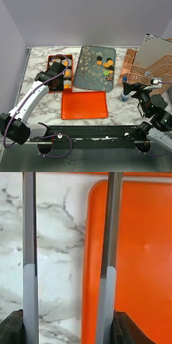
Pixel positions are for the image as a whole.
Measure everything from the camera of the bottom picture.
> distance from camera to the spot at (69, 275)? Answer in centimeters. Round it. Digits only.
30
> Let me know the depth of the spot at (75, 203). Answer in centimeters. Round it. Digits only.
28
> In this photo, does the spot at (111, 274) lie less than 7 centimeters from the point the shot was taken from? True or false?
False
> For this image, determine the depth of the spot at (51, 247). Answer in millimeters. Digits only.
296
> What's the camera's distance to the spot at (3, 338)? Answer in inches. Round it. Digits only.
4
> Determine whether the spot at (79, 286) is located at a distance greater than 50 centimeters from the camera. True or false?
False
